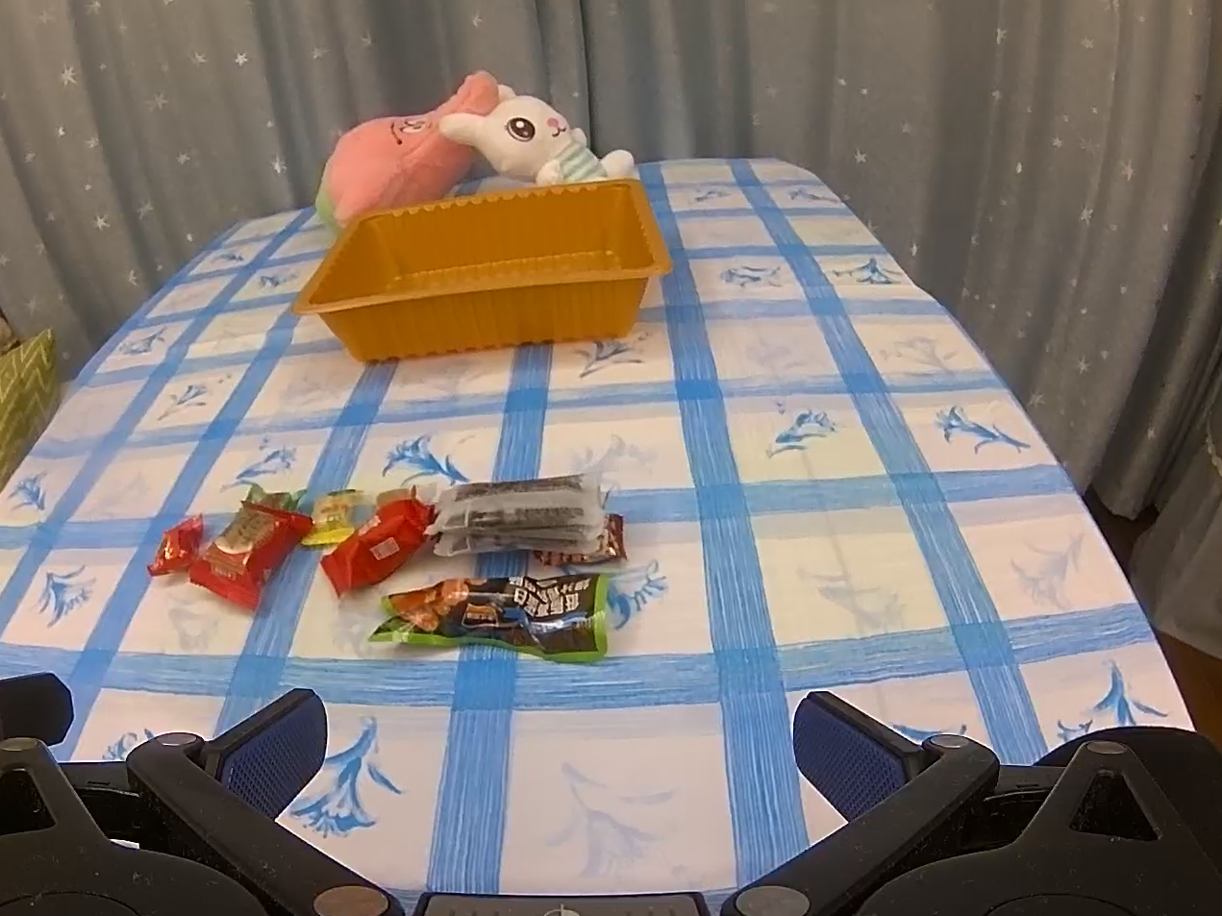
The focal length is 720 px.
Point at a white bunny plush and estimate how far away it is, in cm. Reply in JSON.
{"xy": [527, 143], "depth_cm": 62.8}
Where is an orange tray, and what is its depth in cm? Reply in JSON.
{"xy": [405, 300], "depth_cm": 46.0}
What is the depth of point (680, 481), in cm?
39.7
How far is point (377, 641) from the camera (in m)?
0.337
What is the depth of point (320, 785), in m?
0.281
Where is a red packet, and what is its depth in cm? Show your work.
Location: (388, 538)
Edges: (333, 587), (425, 504)
Size in pixels = √((425 − 333)² + (587 − 504)²) = 124 px
Physical size ≈ 6.5 cm
Depth = focal length × physical size / size in pixels = 720 × 6.5 / 124 = 37.7 cm
